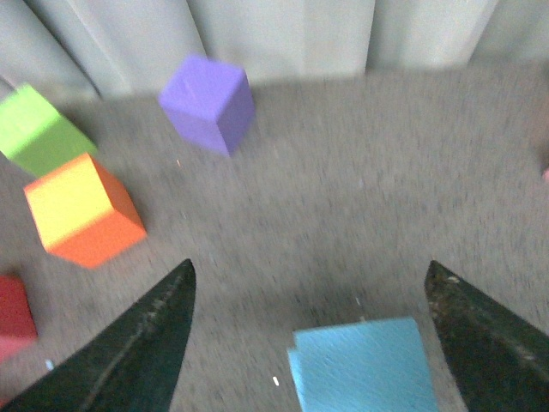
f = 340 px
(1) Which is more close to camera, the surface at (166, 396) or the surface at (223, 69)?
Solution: the surface at (166, 396)
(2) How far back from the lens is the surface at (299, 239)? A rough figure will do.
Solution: ~30 cm
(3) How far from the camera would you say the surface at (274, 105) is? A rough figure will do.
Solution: ~36 cm
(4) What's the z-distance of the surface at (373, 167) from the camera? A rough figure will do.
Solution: ~33 cm
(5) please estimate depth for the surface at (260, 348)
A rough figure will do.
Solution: ~27 cm
